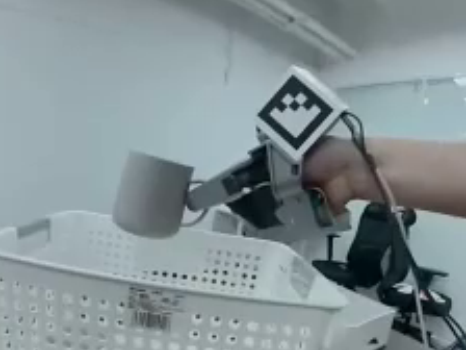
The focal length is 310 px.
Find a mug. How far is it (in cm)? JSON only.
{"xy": [157, 194], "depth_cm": 33.4}
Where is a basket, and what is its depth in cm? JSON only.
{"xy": [150, 328], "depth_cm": 25.4}
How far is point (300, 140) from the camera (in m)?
0.277
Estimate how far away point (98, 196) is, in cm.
257.4
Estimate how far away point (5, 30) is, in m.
1.919
